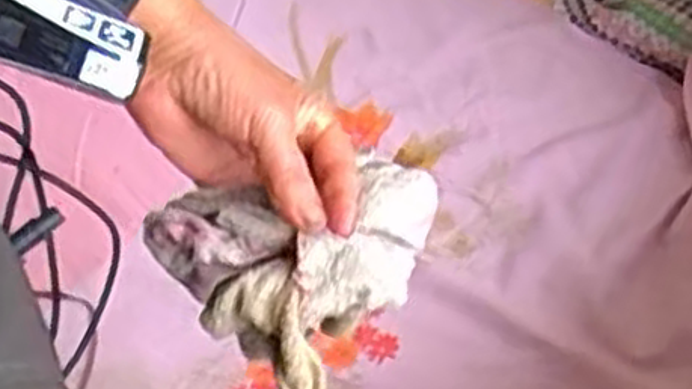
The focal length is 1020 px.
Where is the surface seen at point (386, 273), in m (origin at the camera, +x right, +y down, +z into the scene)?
(0.020, 0.038, 0.491)

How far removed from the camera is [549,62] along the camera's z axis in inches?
36.52

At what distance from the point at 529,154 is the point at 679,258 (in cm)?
14.9

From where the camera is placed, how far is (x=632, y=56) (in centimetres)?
92.3

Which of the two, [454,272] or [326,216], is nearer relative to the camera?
[326,216]

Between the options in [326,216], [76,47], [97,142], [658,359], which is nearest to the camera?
[76,47]

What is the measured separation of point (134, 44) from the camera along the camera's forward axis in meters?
0.425

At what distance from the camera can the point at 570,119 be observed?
34.58 inches

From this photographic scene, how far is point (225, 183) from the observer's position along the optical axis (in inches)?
20.11

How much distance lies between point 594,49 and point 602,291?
9.73 inches

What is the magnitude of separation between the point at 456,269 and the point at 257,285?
383mm

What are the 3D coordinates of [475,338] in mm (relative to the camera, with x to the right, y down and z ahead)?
(103, 114, 809)

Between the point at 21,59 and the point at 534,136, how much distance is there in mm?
538

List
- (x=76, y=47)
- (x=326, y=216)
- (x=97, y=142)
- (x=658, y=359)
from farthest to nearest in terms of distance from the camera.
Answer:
1. (x=97, y=142)
2. (x=658, y=359)
3. (x=326, y=216)
4. (x=76, y=47)

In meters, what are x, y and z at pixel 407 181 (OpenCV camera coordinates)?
(0.030, -0.006, 0.501)

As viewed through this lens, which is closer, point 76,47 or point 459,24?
point 76,47

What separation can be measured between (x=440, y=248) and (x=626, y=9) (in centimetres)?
28.2

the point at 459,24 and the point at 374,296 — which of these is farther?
the point at 459,24

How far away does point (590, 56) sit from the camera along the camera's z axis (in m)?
0.932

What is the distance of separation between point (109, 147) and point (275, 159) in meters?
0.450

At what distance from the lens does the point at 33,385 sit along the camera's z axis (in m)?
0.327

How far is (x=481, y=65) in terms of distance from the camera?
931mm

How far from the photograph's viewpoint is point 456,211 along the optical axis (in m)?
0.861
